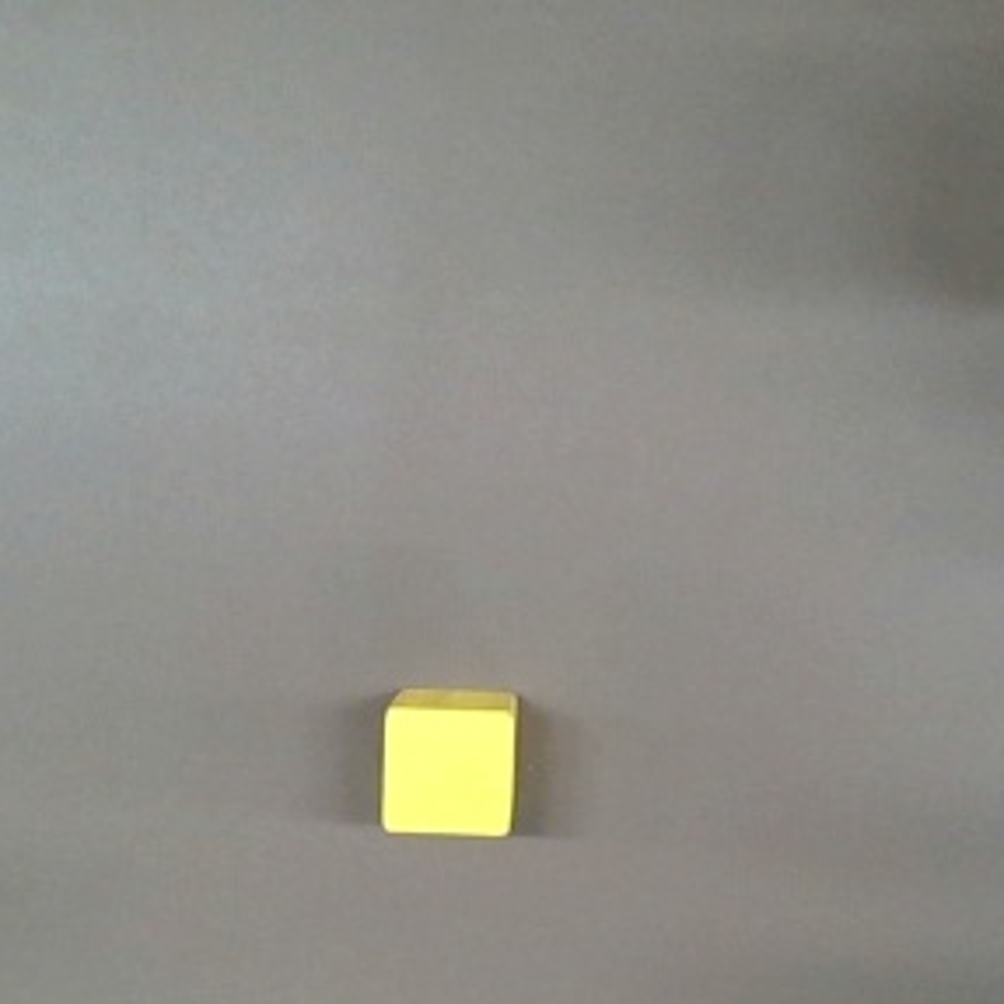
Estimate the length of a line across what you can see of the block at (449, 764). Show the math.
True size ≈ 5.2 cm
Edge pixels: (383, 764), (519, 764)
Size in pixels = 519 - 383 = 136 px
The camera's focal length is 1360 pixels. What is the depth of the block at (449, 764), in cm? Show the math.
Distance from the camera = focal length * true size / size in pixels = 1360 * 5.2 / 136 = 52.0 cm
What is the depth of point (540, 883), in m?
0.579
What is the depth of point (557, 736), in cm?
57.0
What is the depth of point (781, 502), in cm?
55.2
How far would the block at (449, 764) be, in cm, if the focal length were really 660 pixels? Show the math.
Distance from the camera = focal length * true size / size in pixels = 660 * 5.2 / 136 = 25.2 cm
